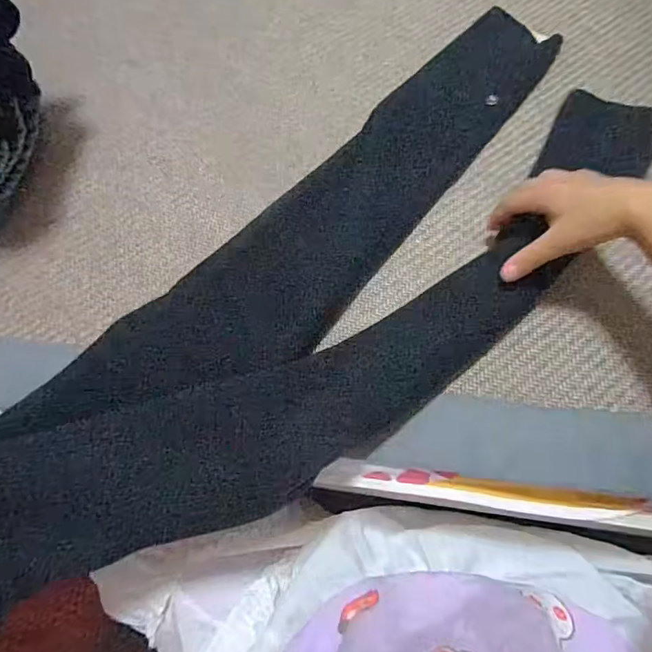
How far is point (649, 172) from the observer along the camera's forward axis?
435mm

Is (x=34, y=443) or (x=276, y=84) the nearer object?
(x=34, y=443)

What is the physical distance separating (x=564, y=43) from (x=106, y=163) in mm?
503

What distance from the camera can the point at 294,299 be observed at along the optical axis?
0.410m

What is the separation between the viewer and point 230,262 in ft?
1.365

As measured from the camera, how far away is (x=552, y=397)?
36.7 centimetres

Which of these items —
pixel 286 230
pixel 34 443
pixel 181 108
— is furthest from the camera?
pixel 181 108

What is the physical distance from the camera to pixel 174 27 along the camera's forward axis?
58.0cm

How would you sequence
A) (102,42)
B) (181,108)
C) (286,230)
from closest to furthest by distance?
(286,230), (181,108), (102,42)

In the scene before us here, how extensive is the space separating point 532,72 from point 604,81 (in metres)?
0.073

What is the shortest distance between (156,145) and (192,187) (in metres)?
0.069

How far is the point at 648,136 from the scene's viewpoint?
42.6 cm

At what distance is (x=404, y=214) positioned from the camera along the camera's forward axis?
0.438 m

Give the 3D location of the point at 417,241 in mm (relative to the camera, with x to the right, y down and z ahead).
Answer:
(83, -78, 431)

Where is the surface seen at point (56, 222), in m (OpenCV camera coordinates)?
(-0.261, -0.102, 0.468)

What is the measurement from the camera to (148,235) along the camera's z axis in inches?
17.91

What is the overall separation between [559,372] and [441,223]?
0.532 ft

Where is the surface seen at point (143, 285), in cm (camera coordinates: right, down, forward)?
(-16.4, -3.8, 43.5)

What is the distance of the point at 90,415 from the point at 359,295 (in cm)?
23.3

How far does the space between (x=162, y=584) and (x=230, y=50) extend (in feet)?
1.809

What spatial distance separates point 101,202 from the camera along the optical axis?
1.550ft

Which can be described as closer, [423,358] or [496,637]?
[496,637]

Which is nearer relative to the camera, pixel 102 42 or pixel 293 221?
pixel 293 221
